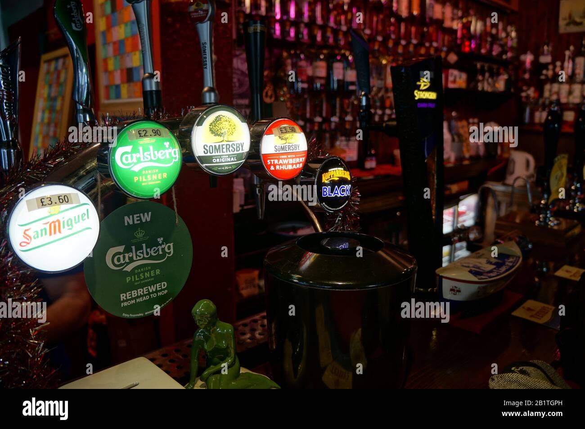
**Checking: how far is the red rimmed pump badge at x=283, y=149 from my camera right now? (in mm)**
982 mm

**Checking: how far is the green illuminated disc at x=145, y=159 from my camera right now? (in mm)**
806 mm

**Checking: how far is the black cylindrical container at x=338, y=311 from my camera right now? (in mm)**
844 mm

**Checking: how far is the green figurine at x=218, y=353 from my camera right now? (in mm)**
861 mm

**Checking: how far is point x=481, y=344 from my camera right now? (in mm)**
1201 mm

